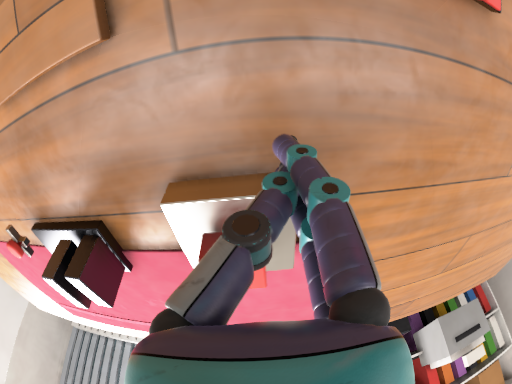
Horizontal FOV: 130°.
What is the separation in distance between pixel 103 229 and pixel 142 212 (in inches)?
2.51

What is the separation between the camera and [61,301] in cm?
44.2

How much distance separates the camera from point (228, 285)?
0.202 feet

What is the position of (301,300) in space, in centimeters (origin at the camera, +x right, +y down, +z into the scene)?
(7.7, 18.5, 34.9)

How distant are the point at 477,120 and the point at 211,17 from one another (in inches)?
10.61

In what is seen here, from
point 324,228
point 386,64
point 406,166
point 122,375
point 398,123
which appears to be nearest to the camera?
point 324,228

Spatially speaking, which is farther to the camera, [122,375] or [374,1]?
[122,375]

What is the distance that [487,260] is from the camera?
403 mm

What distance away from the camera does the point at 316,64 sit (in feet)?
0.44

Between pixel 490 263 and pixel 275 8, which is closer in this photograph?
pixel 275 8

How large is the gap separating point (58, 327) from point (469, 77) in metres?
3.36

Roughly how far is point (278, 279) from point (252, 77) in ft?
0.83

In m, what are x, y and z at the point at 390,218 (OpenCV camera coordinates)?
(0.160, 0.032, 0.235)

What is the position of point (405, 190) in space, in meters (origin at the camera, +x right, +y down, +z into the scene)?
(0.162, -0.002, 0.208)

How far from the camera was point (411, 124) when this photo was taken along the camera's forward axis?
159 millimetres

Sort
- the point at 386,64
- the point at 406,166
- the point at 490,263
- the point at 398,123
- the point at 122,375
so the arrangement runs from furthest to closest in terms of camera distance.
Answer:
1. the point at 122,375
2. the point at 490,263
3. the point at 406,166
4. the point at 398,123
5. the point at 386,64

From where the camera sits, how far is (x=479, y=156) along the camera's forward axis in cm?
17.8

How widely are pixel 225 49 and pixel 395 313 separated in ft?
2.46

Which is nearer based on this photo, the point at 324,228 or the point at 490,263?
the point at 324,228

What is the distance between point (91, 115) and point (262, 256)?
0.579 feet

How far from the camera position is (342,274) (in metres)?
0.05

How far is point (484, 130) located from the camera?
0.509 feet

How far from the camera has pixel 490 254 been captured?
378mm
